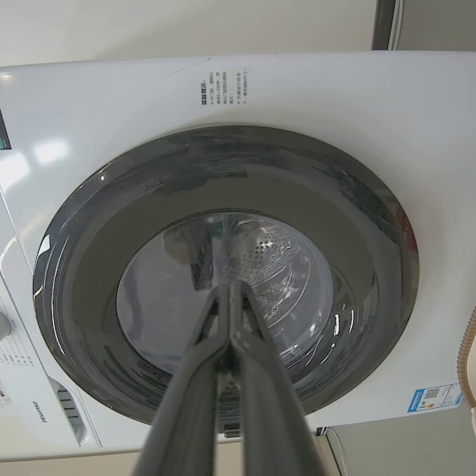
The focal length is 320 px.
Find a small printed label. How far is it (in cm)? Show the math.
Pixel: (223, 88)
Edges: (198, 86), (247, 86)
Apparent size = 247 - 198 = 49 px
Real size ≈ 4.7 cm
Distance = focal length * real size / apparent size = 320 * 4.7 / 49 = 30.7 cm
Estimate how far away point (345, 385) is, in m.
0.486
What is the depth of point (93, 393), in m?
0.458
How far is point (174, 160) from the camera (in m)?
0.303
